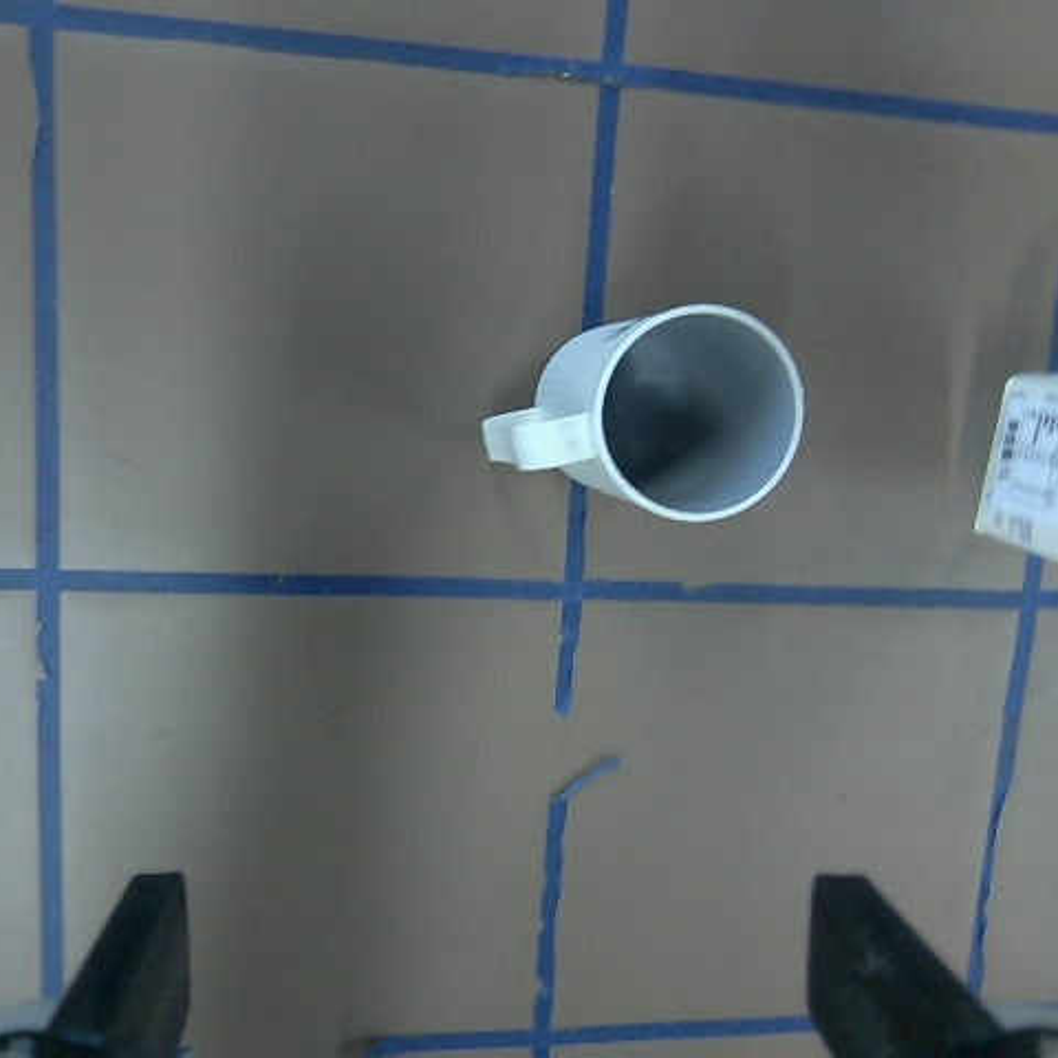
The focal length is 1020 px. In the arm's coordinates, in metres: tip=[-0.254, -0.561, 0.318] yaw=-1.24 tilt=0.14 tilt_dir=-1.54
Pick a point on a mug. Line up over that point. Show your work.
Mug: at (666, 408)
Where the gripper would land: (344, 558)
Gap right in the image ≈ 0.152 m
Gap up in the image ≈ 0.066 m
Image right, in the arm's axes = (cos(yaw), sin(yaw)) = (cos(-1.24), sin(-1.24)) = (0.325, -0.946)
Image up, in the arm's axes = (-sin(yaw), cos(yaw)) = (0.946, 0.325)
Move = gap right * image right + gap up * image up = 0.152 * (0.325, -0.946) + 0.066 * (0.946, 0.325) = (0.112, -0.122) m
Goal = tip + move = (-0.254, -0.561) + (0.112, -0.122) = (-0.142, -0.683) m
Length of the move = sqrt(0.112^2 + (-0.122)^2) = 0.166 m
Lined up to begin with (within 0.02 m)? 0.166 >= 0.02, so no
